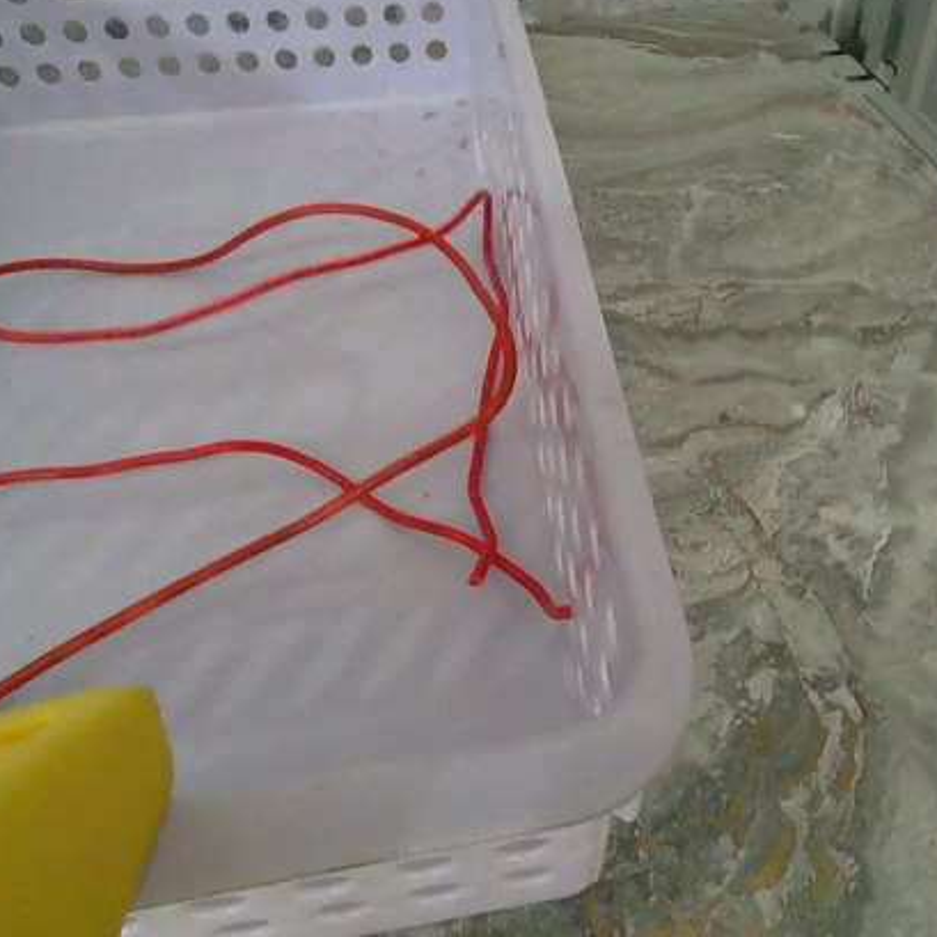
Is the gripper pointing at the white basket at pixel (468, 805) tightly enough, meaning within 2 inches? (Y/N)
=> Y.
